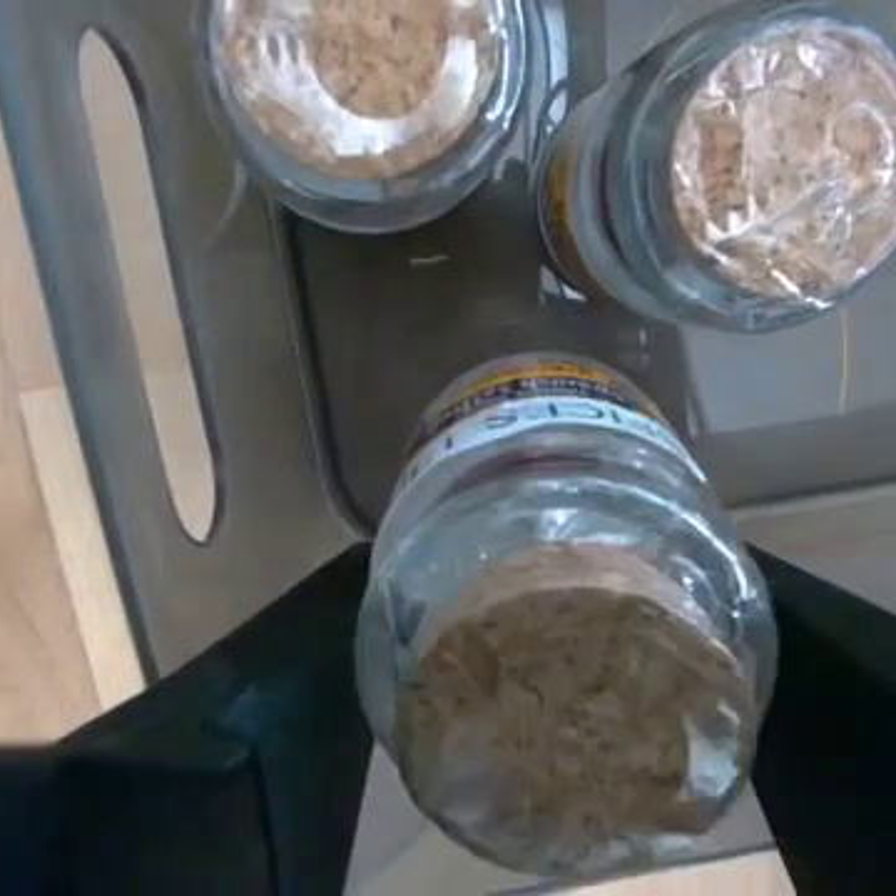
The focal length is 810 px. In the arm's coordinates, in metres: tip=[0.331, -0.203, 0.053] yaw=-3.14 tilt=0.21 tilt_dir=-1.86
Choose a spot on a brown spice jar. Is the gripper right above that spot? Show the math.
Brown spice jar: at (563, 620)
Where the gripper would land: (536, 584)
Error right in the picture ≈ -0.005 m, ignoring height (the point only appears right of the landing spot because of the viewpoint)
Error up in the picture ≈ 0.012 m, ignoring height (the point only appears below the landing spot because of the viewpoint)
Picture right, in the arm's axes = (cos(yaw), sin(yaw)) = (cos(-3.14), sin(-3.14)) = (-1.000, -0.002)
Picture up, in the arm's axes = (-sin(yaw), cos(yaw)) = (0.002, -1.000)
Move = error right × picture right + error up × picture up = -0.005 × (-1.000, -0.002) + 0.012 × (0.002, -1.000) = (0.005, -0.012) m
Goal = tip + move = (0.331, -0.203) + (0.005, -0.012) = (0.336, -0.215) m
Distance to move = √(0.005² + (-0.012)²) = 0.013 m
Lined up (within 0.02 m)? 0.013 < 0.02, so yes
